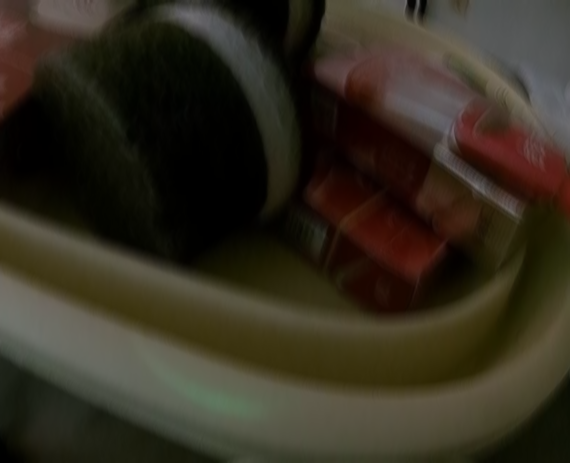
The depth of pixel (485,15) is 1.71 m.
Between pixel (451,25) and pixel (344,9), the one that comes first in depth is pixel (344,9).
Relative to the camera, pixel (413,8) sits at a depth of 1.48 m.
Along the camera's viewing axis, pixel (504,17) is 1.68 m out.
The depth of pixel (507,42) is 1.74 m.
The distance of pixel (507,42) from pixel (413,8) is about 0.62 m.
